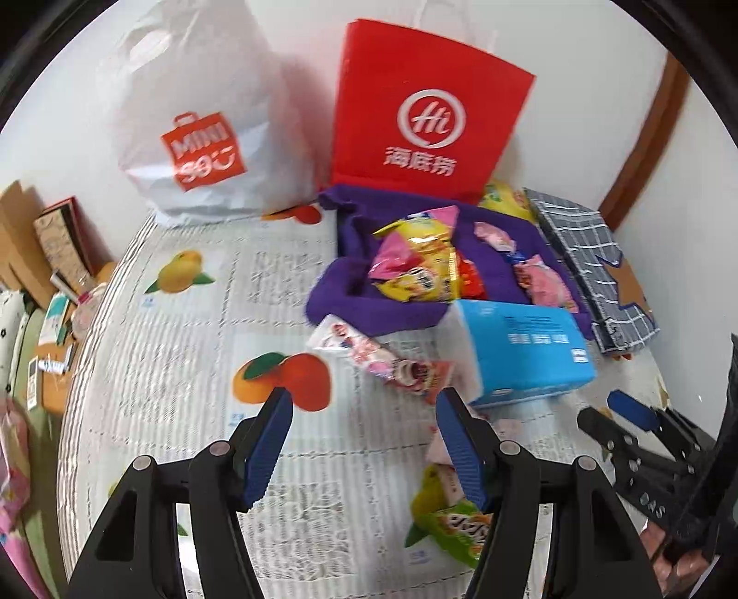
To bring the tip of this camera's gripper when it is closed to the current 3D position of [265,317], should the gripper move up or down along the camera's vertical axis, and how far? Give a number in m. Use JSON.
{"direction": "up", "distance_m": 0.037}

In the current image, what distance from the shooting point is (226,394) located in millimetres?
204

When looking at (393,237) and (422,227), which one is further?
(393,237)

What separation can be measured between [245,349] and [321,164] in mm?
304

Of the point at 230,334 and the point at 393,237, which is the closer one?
the point at 230,334

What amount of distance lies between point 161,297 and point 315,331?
0.577 ft

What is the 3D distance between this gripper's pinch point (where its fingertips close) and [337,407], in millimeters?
94

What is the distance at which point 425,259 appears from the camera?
0.280 m

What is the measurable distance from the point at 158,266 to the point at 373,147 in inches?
11.84

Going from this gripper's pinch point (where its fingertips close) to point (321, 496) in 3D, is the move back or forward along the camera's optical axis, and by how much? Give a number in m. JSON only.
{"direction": "forward", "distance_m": 0.042}

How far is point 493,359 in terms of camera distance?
0.643ft

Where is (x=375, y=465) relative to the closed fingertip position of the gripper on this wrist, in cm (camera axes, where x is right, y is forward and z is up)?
(0.9, 6.2, -7.4)

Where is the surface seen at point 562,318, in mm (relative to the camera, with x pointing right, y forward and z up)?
(200, 237, 2)

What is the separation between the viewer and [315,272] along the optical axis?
11.66 inches

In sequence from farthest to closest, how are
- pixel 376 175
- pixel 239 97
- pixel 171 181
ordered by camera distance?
pixel 376 175
pixel 171 181
pixel 239 97

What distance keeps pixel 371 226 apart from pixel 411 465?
28.4 centimetres

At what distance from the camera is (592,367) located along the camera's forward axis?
0.212 m

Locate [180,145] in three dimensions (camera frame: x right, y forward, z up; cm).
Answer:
(-20.6, 22.2, 19.6)

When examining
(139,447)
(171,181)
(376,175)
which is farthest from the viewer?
(376,175)

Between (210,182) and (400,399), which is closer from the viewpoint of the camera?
(400,399)

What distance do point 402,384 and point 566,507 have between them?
173 mm

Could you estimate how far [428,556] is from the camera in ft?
0.485

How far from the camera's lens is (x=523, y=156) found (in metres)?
0.417

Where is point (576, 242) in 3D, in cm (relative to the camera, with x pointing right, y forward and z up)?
(40.3, 41.4, 14.8)

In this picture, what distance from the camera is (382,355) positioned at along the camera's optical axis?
229 mm

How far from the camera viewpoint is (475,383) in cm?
19.3

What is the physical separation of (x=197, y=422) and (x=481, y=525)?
0.728 feet
